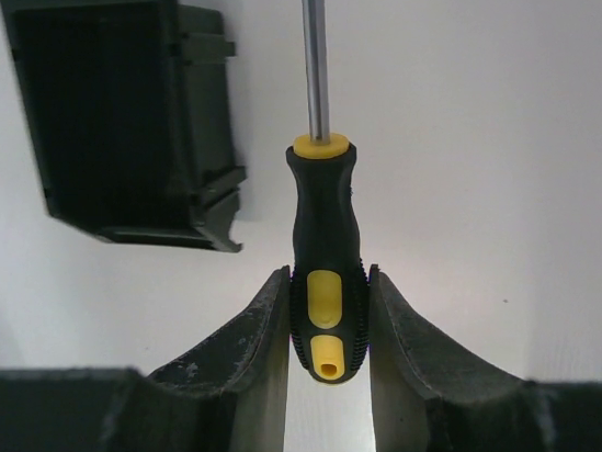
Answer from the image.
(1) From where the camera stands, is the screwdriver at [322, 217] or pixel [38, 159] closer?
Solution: The screwdriver at [322, 217]
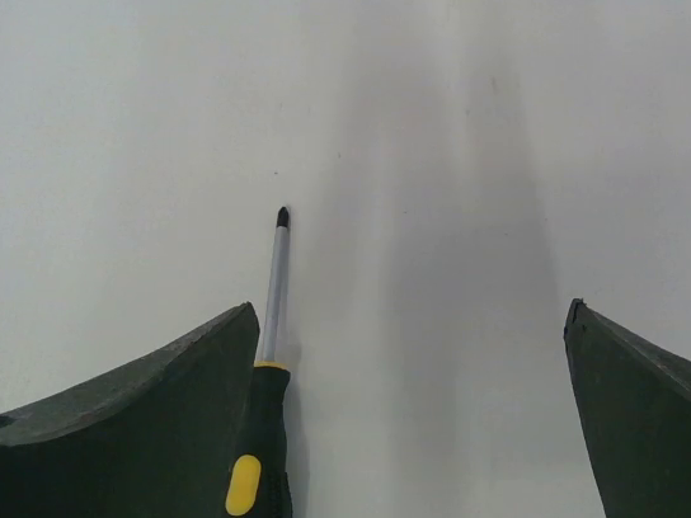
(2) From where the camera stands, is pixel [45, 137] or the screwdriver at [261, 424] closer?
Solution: The screwdriver at [261, 424]
